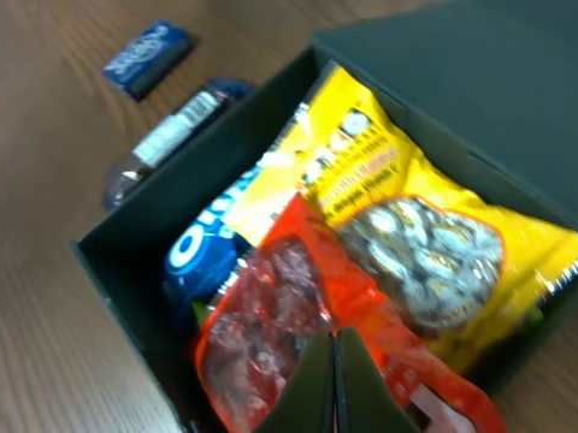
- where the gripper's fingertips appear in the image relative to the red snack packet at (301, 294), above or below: Below
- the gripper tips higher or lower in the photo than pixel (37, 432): Higher
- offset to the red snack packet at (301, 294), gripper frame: Left: 0.4 in; down: 1.0 in; forward: 2.4 in
